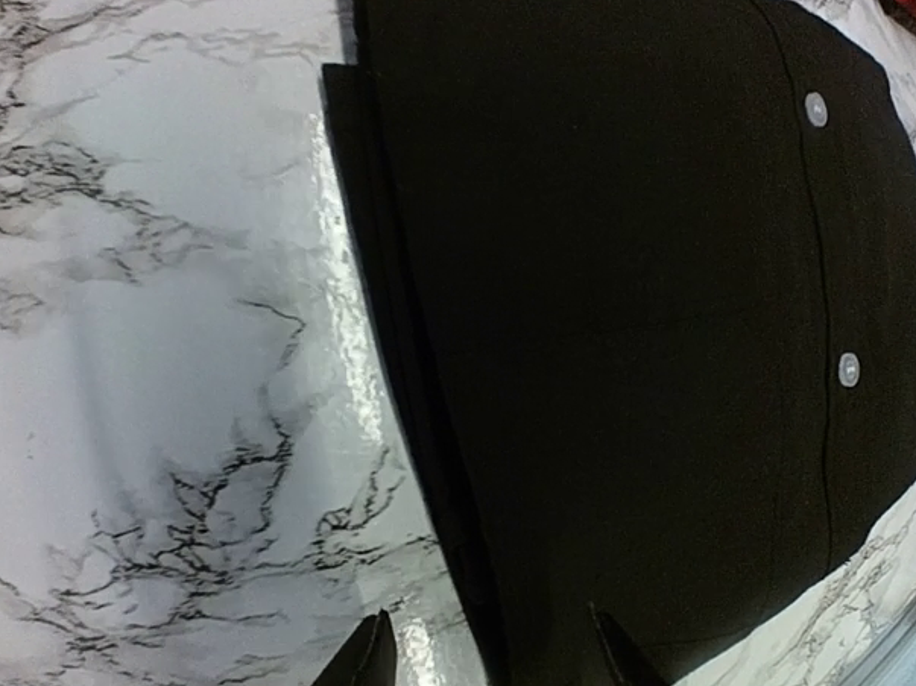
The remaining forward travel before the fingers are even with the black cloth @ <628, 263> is seventy-six millimetres.
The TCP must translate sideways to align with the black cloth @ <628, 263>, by forty millimetres to the right.
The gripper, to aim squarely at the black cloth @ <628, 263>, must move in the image up.
